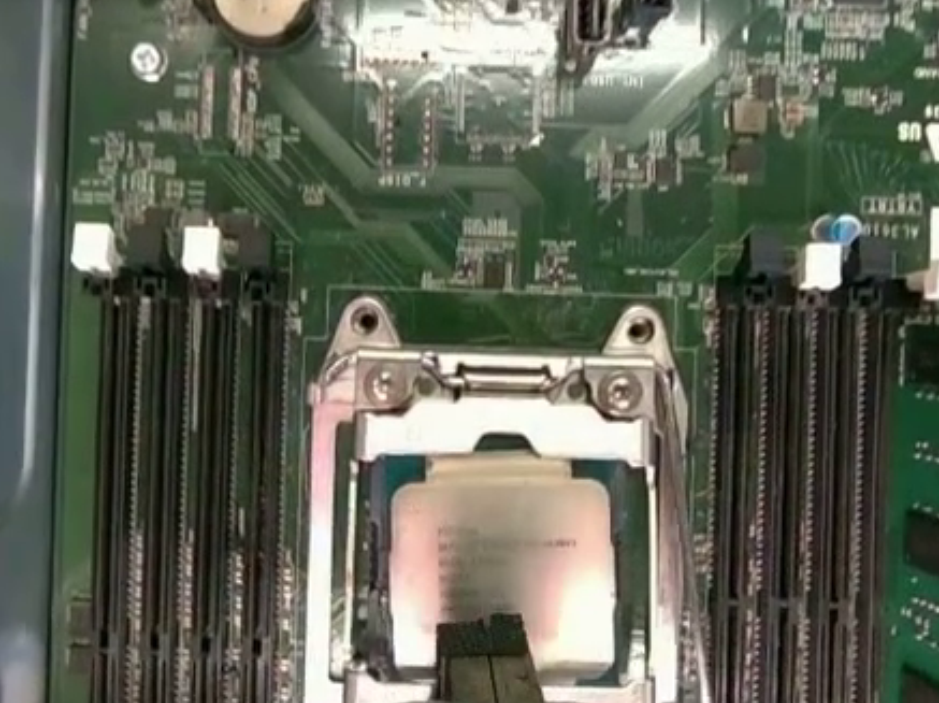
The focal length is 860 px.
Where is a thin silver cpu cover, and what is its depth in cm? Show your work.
Location: (497, 532)
Opposite edges: (389, 561), (613, 569)
Size in the image = sqrt((613 - 389)^2 + (569 - 561)^2) = 224 px
True size: about 4.3 cm
Depth = focal length * true size / size in the image = 860 * 4.3 / 224 = 16.5 cm
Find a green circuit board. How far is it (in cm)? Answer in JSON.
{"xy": [422, 151], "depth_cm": 17.5}
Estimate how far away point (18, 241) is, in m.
0.161
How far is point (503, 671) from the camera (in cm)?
13.3
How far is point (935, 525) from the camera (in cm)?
15.4
